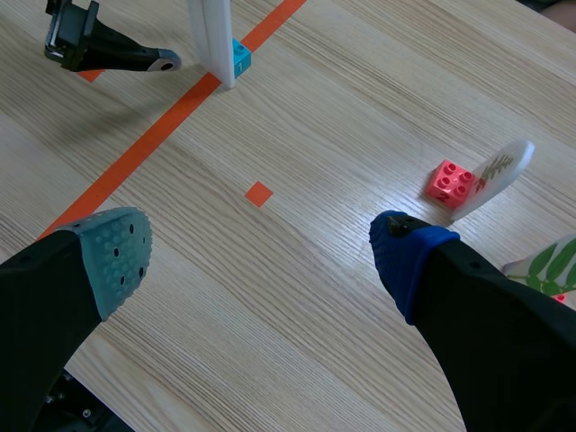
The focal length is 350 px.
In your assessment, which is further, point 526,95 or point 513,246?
point 526,95

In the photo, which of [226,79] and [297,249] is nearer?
[297,249]

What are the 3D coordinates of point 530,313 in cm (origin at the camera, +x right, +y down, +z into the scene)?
(4.3, 1.8, 6.3)

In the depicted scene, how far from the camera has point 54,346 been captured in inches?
3.30

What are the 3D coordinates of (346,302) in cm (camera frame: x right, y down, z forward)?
(4.7, 7.8, 31.0)

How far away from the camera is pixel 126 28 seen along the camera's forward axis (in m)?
0.377

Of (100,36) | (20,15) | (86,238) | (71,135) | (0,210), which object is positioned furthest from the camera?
(20,15)

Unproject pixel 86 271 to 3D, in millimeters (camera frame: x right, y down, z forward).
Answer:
(-56, 15, 94)

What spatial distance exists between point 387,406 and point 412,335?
0.062 m

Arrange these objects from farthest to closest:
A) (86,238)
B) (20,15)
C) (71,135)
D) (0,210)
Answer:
(20,15) > (71,135) > (0,210) > (86,238)

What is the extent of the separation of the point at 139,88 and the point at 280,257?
0.225 metres

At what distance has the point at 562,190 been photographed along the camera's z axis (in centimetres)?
36.5

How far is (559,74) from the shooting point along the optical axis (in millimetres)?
416

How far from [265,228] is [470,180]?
0.195 metres

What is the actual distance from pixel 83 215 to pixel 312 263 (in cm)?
21.0

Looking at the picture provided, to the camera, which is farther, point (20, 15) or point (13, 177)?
point (20, 15)

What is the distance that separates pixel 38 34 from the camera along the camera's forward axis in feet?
1.193

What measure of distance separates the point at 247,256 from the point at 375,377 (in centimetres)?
15.0

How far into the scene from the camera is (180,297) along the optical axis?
0.298m

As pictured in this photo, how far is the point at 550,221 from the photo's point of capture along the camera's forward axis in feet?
1.153

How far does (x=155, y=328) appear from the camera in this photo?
289 mm

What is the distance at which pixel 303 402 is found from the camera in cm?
28.2

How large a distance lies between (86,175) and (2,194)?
73mm
